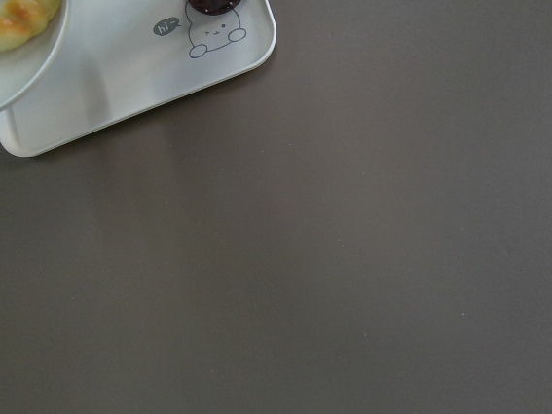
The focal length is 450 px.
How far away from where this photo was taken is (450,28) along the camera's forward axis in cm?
40.1

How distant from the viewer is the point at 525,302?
374mm

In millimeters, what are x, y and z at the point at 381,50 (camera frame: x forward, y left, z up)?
(411, -95, 142)

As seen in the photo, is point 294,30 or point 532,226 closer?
point 532,226

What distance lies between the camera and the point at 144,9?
45.4 centimetres

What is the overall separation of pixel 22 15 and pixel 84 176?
0.17 metres

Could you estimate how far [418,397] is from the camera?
38.3cm

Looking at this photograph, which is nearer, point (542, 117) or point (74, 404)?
point (542, 117)

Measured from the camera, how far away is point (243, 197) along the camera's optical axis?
16.66 inches

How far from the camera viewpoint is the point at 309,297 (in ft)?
1.33

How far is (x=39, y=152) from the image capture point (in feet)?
1.49

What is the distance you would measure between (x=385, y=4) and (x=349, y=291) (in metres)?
0.26

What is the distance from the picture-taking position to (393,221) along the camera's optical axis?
39.8cm

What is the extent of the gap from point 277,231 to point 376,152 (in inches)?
4.47

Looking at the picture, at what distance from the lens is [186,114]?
0.44 meters

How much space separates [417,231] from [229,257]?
0.17 metres

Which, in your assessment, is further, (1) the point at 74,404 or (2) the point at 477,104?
(1) the point at 74,404

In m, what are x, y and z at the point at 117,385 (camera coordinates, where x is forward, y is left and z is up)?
(0.431, 0.153, -0.172)

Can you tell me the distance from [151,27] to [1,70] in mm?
157

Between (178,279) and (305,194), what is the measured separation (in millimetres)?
145

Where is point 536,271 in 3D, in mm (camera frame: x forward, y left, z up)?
(374, -214, -53)
